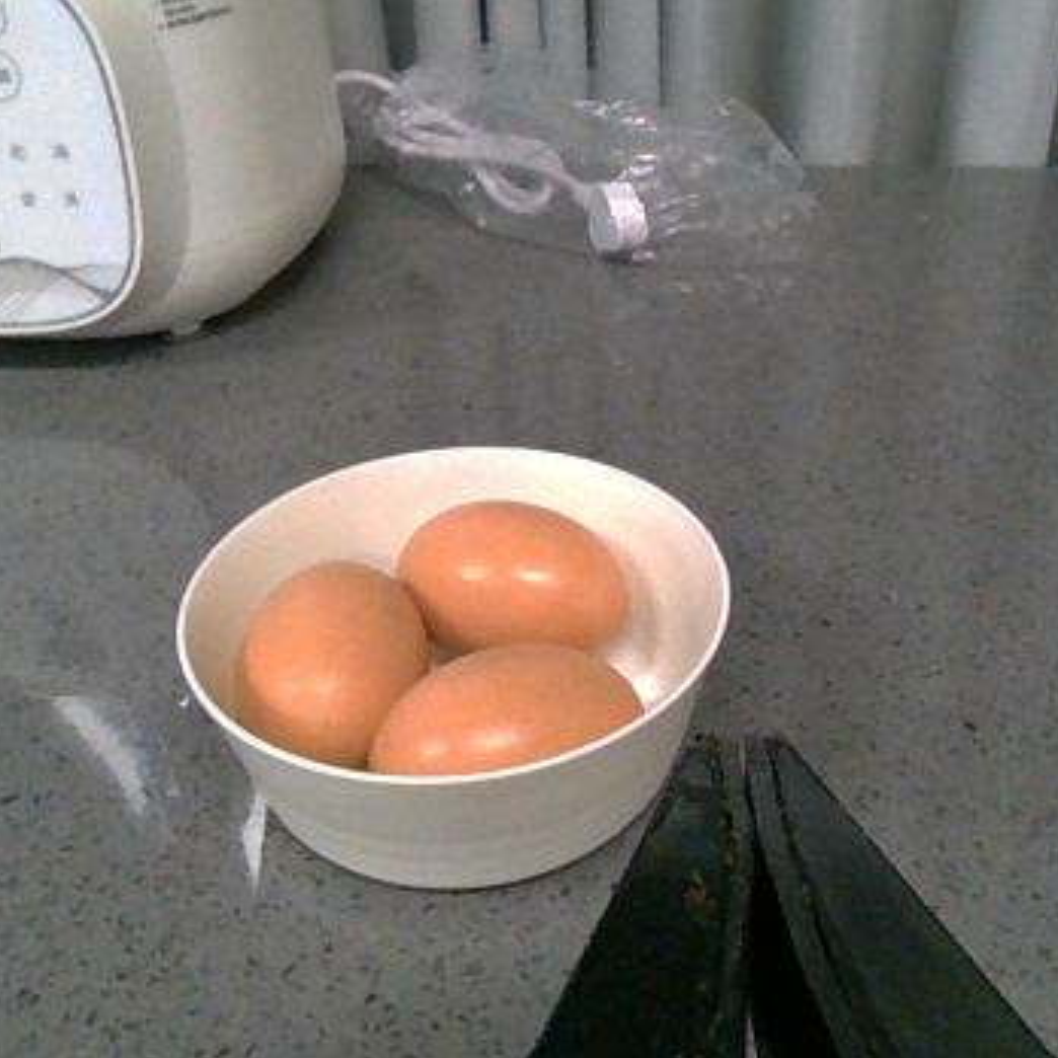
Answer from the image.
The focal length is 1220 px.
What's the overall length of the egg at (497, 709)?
About 5.0 cm.
